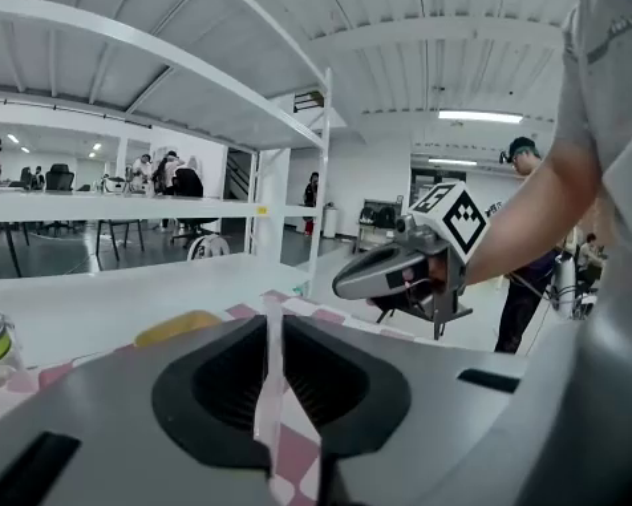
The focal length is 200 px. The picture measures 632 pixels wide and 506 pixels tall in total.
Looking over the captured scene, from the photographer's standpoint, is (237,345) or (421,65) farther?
(421,65)

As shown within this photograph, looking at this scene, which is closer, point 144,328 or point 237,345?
point 237,345

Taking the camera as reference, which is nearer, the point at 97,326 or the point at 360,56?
the point at 97,326

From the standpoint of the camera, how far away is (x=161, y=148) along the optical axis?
10.963 feet

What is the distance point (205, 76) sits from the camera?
37.3cm

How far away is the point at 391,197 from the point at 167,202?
4739 millimetres

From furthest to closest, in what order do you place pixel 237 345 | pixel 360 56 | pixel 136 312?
pixel 360 56 → pixel 136 312 → pixel 237 345

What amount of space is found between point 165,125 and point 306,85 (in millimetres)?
916

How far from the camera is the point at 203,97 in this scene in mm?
518

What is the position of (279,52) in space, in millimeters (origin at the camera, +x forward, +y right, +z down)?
(706, -134, -1003)

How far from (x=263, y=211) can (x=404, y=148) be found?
4.696 m

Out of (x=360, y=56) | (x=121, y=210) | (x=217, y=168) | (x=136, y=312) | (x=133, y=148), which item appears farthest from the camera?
(x=133, y=148)

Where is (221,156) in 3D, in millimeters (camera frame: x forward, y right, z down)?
(3020, -1650, -1716)

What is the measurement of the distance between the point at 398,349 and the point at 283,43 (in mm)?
1164

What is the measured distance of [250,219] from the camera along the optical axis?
1542mm

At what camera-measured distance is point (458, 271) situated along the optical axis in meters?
0.211

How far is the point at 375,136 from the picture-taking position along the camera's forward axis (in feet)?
13.916

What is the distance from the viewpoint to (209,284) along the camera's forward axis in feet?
2.799

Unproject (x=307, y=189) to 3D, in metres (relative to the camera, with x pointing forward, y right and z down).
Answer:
(4.426, -0.169, -1.444)

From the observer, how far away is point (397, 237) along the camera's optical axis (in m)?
0.274

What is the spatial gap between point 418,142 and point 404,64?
10.136ft

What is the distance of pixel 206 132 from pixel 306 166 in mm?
3925

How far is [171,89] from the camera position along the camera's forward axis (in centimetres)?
43.2
